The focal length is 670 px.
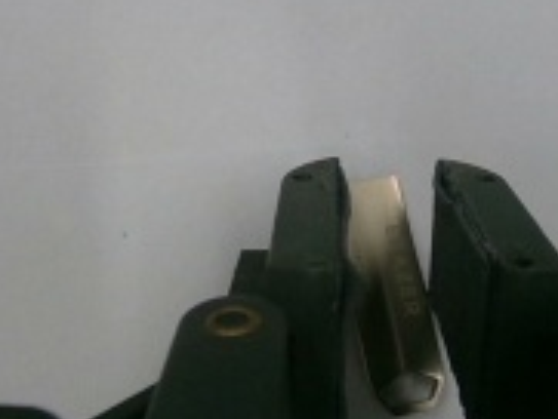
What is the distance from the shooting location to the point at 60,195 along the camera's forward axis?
4.68 inches

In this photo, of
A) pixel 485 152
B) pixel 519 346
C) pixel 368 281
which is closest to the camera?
pixel 519 346

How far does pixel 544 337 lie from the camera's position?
6.9 cm

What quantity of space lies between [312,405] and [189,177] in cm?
6.1

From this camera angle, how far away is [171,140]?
122 mm

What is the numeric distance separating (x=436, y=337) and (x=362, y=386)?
16 millimetres

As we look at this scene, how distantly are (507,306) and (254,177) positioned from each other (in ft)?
0.20

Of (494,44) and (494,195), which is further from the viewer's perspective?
(494,44)

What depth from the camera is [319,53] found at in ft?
0.42

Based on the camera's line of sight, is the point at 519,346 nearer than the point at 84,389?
Yes

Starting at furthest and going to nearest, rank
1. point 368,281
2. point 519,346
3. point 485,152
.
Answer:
1. point 485,152
2. point 368,281
3. point 519,346

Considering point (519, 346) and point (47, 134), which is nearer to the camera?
point (519, 346)

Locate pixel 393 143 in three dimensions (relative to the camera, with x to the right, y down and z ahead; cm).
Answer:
(2.1, -1.2, 12.2)

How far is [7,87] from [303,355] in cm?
8.6

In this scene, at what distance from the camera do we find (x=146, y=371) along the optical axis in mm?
110

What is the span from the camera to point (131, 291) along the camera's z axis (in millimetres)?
114

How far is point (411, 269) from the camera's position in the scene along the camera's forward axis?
101 millimetres

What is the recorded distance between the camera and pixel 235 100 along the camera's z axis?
12.5cm

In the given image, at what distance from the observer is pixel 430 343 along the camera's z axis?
0.10 metres

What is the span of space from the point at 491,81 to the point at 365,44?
0.03 m

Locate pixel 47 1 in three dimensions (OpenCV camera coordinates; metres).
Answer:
(-0.044, -0.040, 0.131)

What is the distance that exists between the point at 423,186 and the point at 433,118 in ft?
0.05

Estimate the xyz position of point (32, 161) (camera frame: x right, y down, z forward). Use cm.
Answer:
(-4.3, -0.8, 12.1)
